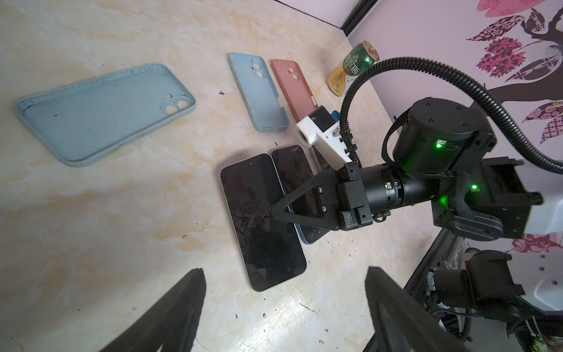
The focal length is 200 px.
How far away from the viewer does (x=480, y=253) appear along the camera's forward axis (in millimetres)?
377

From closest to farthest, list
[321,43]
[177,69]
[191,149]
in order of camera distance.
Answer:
[191,149] → [177,69] → [321,43]

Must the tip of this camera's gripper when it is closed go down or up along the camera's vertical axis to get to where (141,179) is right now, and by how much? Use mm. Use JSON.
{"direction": "up", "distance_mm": 39}

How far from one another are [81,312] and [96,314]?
0.010 meters

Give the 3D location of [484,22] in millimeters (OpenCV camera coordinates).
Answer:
(540, -366, 526)

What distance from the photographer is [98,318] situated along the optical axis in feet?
0.527

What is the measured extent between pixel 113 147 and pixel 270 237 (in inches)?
7.84

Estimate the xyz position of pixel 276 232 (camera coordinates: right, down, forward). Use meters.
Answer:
(-0.009, 0.081, 0.267)

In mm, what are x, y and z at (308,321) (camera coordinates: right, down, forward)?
(32, 185, 254)

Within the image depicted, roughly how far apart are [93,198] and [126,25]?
22.6 cm

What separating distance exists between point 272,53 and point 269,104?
0.468 feet

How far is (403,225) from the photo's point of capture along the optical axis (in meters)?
0.461

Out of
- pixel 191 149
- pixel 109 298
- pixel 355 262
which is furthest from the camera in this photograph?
pixel 355 262

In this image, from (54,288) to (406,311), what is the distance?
0.241m

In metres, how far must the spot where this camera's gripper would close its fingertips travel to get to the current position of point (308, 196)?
0.152

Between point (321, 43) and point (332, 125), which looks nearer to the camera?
point (332, 125)

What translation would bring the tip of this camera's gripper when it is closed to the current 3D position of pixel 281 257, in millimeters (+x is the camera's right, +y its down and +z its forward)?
(-3, 59, 163)

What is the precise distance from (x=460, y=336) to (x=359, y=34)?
2.936 feet

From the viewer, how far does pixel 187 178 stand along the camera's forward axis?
0.783 ft

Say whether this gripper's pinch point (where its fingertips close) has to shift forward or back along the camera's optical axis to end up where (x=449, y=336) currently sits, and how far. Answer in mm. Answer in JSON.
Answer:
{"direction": "back", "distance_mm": 36}

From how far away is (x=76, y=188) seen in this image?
182 mm

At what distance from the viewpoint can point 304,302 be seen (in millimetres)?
261

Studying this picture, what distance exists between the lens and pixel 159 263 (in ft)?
0.637

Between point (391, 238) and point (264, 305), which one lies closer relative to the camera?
point (264, 305)

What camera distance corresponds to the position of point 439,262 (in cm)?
47.0

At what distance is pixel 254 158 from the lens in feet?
0.949

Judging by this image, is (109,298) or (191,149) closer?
(109,298)
